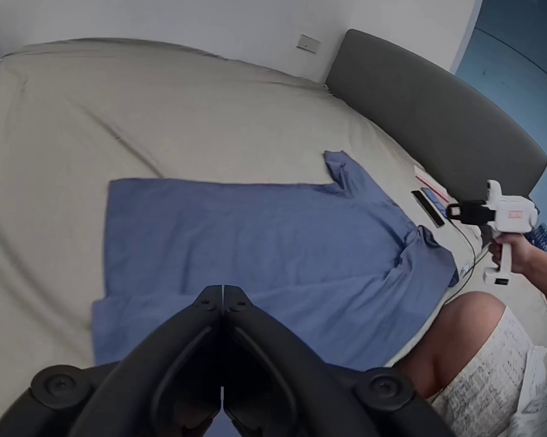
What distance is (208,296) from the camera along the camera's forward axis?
0.326 ft

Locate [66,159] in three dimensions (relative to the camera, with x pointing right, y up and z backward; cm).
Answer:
(-33.4, 8.8, -27.6)

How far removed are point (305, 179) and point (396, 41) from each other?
4.363 ft

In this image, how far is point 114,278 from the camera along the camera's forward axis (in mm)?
216

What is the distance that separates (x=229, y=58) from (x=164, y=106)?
94.2 centimetres

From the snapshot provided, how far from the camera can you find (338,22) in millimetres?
1244

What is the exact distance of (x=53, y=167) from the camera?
254mm

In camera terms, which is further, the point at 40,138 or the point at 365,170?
the point at 365,170

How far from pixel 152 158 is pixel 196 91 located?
1.327 feet

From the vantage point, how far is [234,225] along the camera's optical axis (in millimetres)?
344

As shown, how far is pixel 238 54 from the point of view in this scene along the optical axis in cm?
118.1

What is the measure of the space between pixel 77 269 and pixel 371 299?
404mm

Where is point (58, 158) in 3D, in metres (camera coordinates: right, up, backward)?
(-0.347, 0.090, -0.270)

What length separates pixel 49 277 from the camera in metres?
0.175

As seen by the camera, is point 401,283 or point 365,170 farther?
point 365,170

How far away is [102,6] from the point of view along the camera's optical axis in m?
0.608

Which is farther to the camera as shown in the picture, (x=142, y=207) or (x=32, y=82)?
(x=32, y=82)

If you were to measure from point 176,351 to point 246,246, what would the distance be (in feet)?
0.870

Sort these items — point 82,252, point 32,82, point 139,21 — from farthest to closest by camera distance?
point 139,21, point 32,82, point 82,252

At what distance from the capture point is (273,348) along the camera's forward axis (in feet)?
0.226

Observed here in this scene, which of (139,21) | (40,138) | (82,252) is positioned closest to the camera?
(82,252)

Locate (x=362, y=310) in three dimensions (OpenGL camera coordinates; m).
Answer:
(0.135, -0.138, -0.331)

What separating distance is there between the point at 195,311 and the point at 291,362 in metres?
0.044
